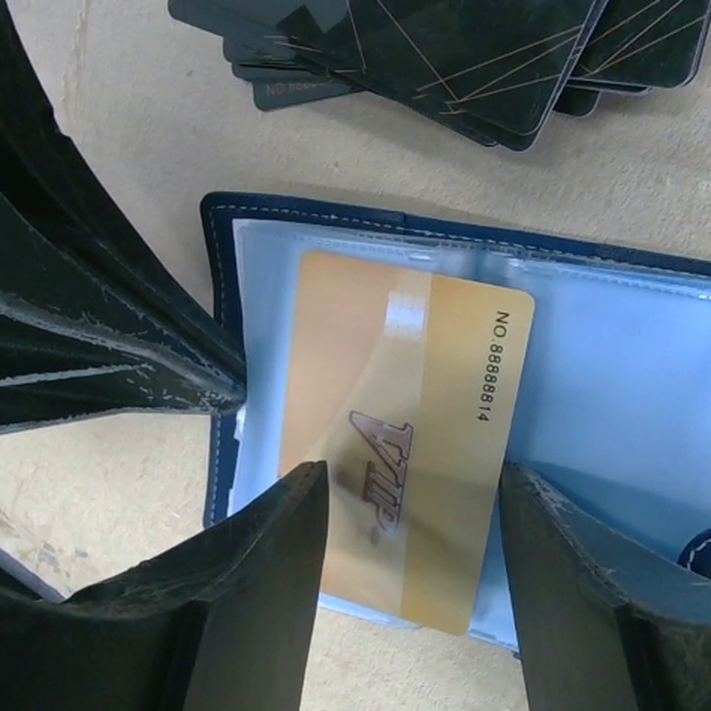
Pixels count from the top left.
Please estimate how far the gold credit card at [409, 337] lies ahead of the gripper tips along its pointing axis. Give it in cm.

2.3 cm.

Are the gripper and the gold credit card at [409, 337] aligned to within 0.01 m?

Nope.

